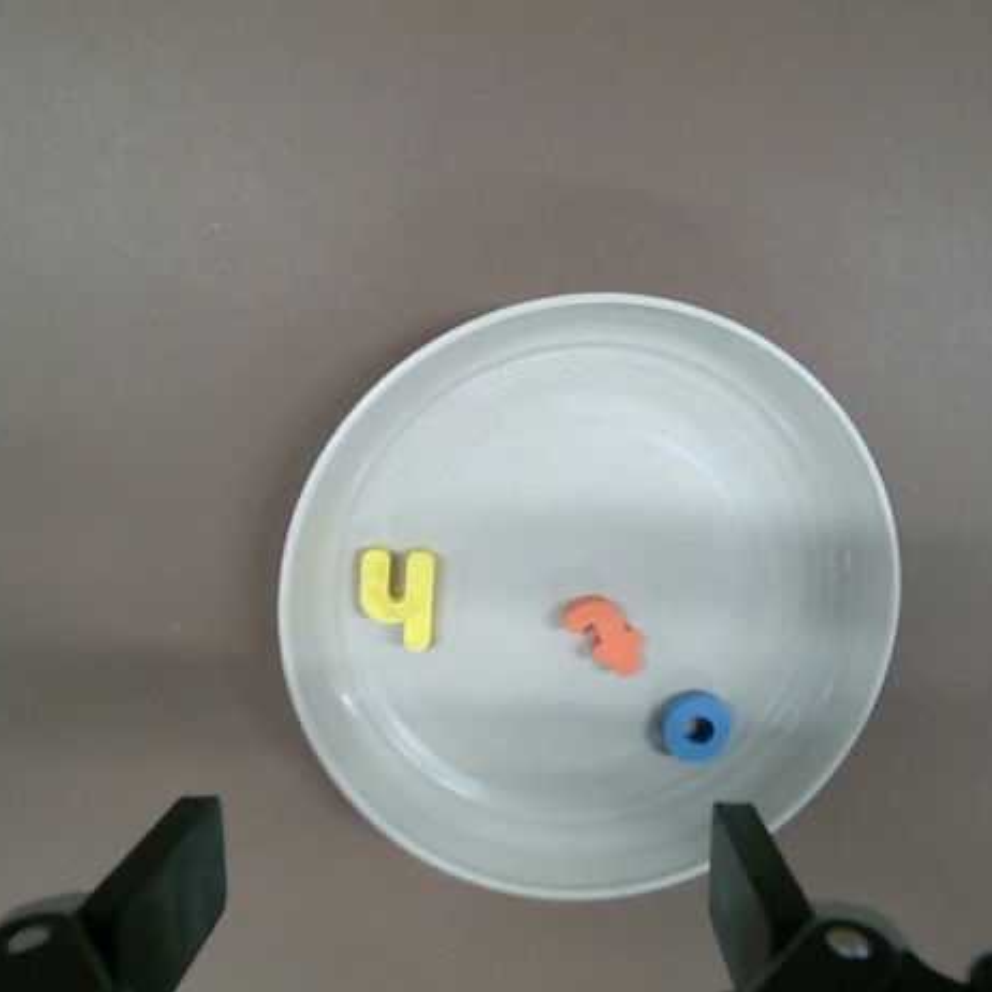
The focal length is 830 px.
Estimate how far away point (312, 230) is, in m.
0.256
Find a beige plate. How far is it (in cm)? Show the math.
Pixel: (694, 462)
Opposite edges: (318, 755), (857, 434)
Size in the image = sqrt((857 - 318)**2 + (755 - 434)**2) = 627 px
Physical size ~ 19.7 cm
Depth = focal length * physical size / size in the image = 830 * 19.7 / 627 = 26.1 cm
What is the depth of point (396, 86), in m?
0.251
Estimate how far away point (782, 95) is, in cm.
26.4
